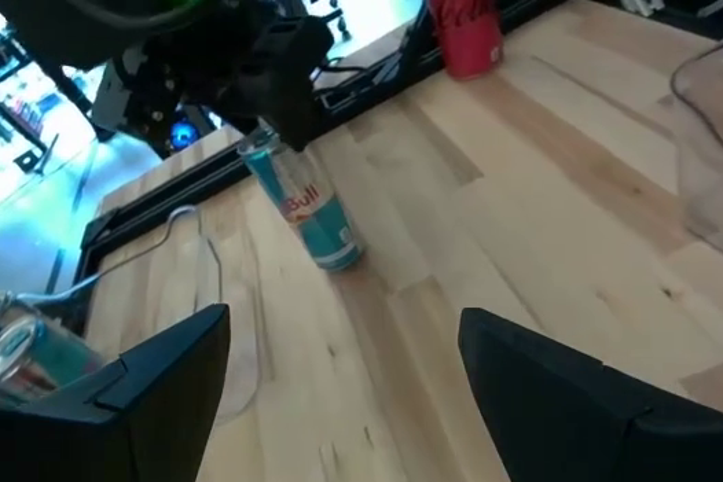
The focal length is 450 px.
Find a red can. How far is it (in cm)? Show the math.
Position in the image: (465, 54)
Opposite edges: (440, 41), (499, 27)
Apparent span = sqrt((499 - 440)^2 + (41 - 27)^2) = 61 px
Physical span ≈ 6.3 cm
Distance from the camera = focal length * physical span / apparent span = 450 * 6.3 / 61 = 46.5 cm
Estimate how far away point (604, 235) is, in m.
0.326
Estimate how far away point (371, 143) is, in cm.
53.1
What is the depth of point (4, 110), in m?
3.837
